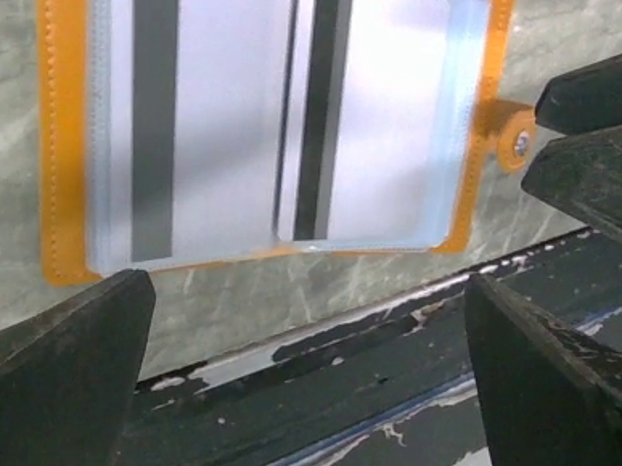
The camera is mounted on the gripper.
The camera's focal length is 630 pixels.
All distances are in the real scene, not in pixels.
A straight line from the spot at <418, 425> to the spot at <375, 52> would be 18.5 centimeters long.
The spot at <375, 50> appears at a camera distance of 20.7 centimeters.
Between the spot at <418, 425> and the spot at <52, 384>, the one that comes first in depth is the spot at <52, 384>.
